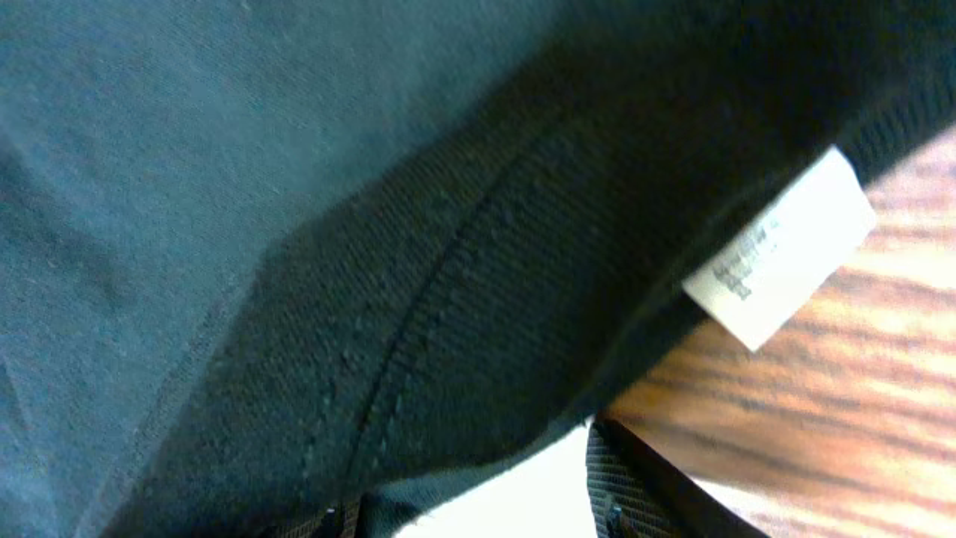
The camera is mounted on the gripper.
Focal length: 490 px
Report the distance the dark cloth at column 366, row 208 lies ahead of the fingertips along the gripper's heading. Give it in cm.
1.7 centimeters
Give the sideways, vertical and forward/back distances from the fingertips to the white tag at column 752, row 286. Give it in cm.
Right by 4.6 centimeters, up by 3.5 centimeters, back by 0.1 centimeters
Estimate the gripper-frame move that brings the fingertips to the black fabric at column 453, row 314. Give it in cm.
Left by 0.3 centimeters, up by 2.8 centimeters, forward by 0.2 centimeters
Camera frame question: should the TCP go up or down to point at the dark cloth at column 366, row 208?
Up
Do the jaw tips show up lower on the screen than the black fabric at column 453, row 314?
Yes
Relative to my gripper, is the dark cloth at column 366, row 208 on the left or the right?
Left
